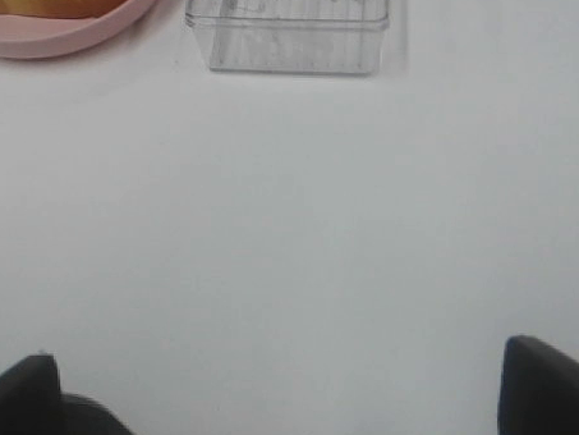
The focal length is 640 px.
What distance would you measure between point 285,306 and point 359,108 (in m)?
0.15

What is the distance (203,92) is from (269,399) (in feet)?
0.71

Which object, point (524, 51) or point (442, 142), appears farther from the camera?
point (524, 51)

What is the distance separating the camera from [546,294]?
13.96 inches

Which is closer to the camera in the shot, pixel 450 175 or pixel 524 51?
pixel 450 175

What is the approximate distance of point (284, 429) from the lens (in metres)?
0.32

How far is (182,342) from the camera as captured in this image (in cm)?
34.8

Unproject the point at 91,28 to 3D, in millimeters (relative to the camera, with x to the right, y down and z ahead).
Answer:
(-137, -131, 443)

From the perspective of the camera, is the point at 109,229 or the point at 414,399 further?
the point at 109,229

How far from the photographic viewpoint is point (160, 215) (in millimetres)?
391

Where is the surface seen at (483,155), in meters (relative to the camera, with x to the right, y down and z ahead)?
(0.121, -0.039, 0.405)

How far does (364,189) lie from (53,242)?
0.19m

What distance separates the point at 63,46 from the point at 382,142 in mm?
231

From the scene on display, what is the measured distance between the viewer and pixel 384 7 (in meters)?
0.48

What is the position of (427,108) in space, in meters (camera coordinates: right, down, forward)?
(0.091, -0.072, 0.426)

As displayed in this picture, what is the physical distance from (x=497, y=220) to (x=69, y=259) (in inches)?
10.00

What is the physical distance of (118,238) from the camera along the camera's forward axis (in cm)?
38.4

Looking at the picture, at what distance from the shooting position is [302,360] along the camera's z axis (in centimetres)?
34.0

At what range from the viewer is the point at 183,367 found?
34.1 cm

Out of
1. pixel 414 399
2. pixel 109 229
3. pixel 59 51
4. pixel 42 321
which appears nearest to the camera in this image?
pixel 414 399

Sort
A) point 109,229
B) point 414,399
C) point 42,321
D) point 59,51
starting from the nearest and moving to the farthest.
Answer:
1. point 414,399
2. point 42,321
3. point 109,229
4. point 59,51

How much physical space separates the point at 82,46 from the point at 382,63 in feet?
0.69

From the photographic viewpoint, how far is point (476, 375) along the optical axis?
33.3 centimetres
